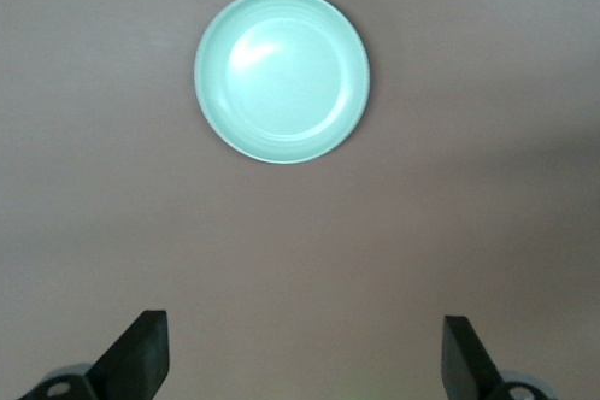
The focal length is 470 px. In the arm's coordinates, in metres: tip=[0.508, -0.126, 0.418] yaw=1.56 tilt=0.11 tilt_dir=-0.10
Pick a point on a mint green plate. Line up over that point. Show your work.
Mint green plate: pixel (281, 65)
Where the gripper would land: (329, 148)
Gap right in the image ~ -0.055 m
Gap up in the image ~ 0.097 m
Image right, in the arm's axes = (cos(yaw), sin(yaw)) = (cos(1.56), sin(1.56)) = (0.011, 1.000)
Image up, in the arm's axes = (-sin(yaw), cos(yaw)) = (-1.000, 0.011)
Move = gap right * image right + gap up * image up = -0.055 * (0.011, 1.000) + 0.097 * (-1.000, 0.011) = (-0.098, -0.054) m
Target = tip + move = (0.508, -0.126) + (-0.098, -0.054) = (0.410, -0.180) m
Length of the move = sqrt((-0.098)**2 + (-0.054)**2) = 0.112 m
Lined up before moving (within 0.02 m)? 0.112 >= 0.02, so no
